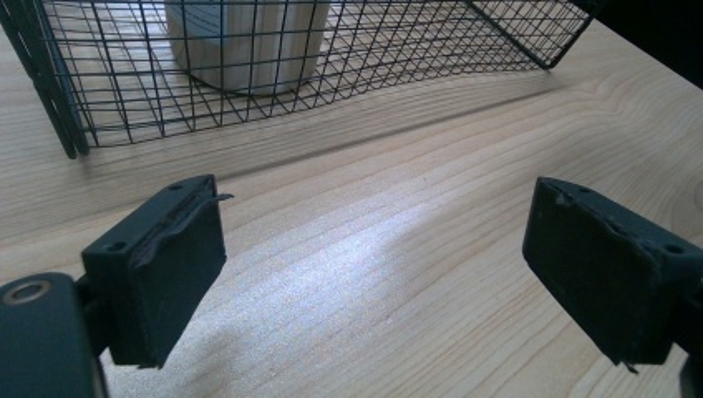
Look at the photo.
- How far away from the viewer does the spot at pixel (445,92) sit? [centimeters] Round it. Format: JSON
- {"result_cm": 26}
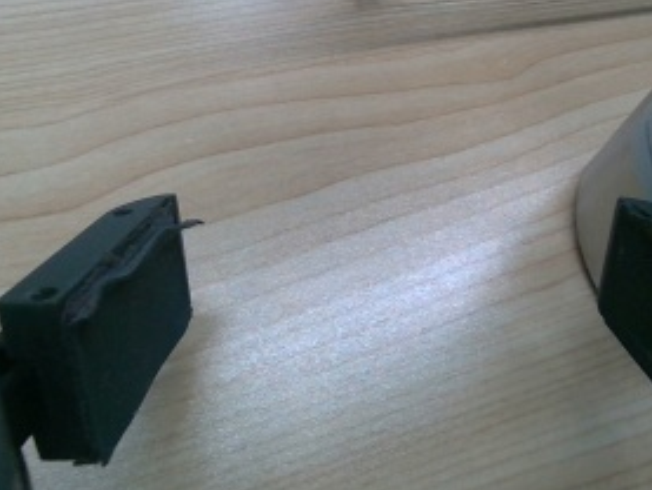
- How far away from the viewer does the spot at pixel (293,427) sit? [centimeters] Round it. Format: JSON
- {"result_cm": 10}
